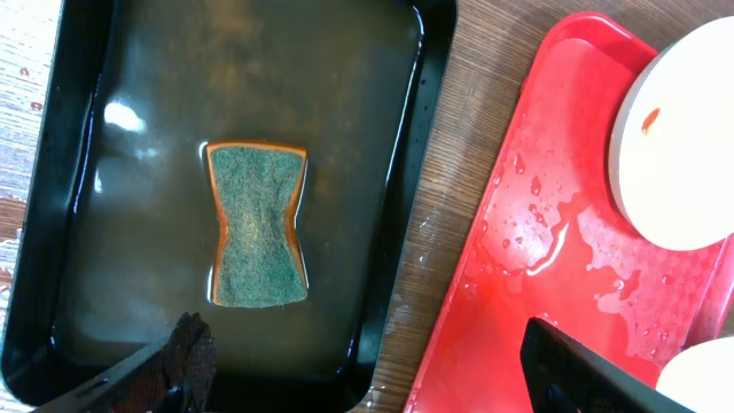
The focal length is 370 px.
Input: How far are the tips of the gripper jaws from the sponge?
Output: 12.5 cm
